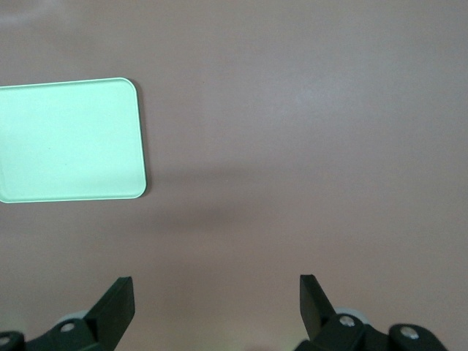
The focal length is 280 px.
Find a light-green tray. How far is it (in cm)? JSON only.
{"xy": [70, 134], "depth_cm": 63.7}
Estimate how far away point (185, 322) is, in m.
0.700
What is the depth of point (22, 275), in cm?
71.5
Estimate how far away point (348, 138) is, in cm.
59.3
